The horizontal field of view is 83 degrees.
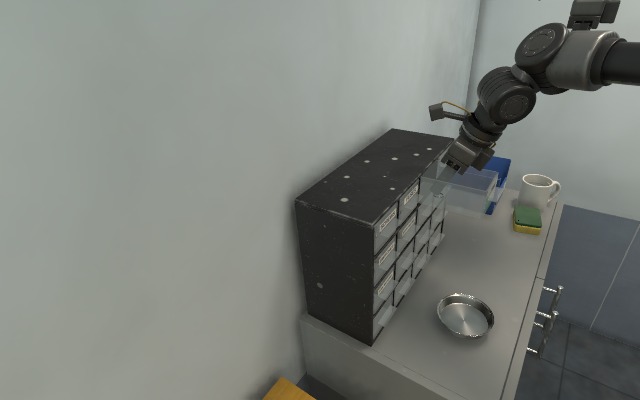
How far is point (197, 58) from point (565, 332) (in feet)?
6.235

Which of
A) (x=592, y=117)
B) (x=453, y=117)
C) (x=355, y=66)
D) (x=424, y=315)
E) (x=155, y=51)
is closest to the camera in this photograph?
(x=155, y=51)

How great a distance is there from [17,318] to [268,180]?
1.169 ft

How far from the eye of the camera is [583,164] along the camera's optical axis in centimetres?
135.0

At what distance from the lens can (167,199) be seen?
17.74 inches

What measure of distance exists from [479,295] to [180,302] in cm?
64.0

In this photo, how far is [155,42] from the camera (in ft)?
1.276

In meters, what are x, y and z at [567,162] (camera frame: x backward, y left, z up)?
(-1.378, -0.946, 0.143)

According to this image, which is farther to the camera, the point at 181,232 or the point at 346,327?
the point at 346,327

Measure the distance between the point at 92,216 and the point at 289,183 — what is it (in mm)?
328

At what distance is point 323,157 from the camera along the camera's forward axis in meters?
0.717

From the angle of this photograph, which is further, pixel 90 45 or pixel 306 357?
pixel 306 357

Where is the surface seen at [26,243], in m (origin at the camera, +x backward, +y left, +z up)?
(-0.338, 0.275, -0.041)

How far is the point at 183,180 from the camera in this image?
1.518ft

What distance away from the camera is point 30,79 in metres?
0.310

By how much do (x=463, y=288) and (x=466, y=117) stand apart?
41.2 cm

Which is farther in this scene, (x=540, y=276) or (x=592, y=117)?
(x=592, y=117)

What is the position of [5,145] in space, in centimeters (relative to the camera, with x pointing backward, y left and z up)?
(-30.7, 26.8, 4.6)

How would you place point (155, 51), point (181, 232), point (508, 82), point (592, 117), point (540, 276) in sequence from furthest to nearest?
point (592, 117) > point (540, 276) > point (508, 82) > point (181, 232) > point (155, 51)

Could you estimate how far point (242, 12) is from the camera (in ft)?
1.546

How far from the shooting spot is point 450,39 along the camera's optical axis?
1147mm

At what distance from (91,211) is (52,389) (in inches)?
7.94

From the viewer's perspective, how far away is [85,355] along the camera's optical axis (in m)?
0.414
